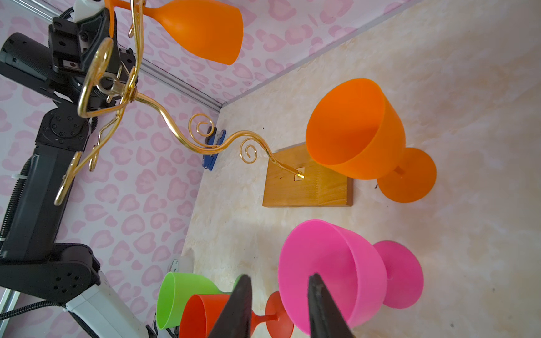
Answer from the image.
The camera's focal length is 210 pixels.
which one is more distant the spot at (215, 335) or the spot at (467, 121) spot at (467, 121)
which one is more distant the spot at (526, 167) or the spot at (221, 298) spot at (221, 298)
which one is more distant the spot at (118, 303) or the spot at (520, 153) spot at (118, 303)
What depth does the camera see the spot at (271, 131) at? Measure in centimeters. Number only. 57.6
Distance, the spot at (467, 121) to the spot at (526, 167)? Measure in centimeters. Number only. 7.4
Let me check the distance from the spot at (271, 131) to the spot at (221, 298). Measure in centimeters. Number only. 38.6
